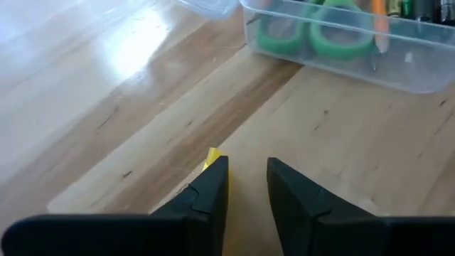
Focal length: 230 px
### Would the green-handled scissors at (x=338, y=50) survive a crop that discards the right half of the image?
No

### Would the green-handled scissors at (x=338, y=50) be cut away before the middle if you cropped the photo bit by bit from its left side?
No

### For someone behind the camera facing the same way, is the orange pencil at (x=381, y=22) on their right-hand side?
Yes

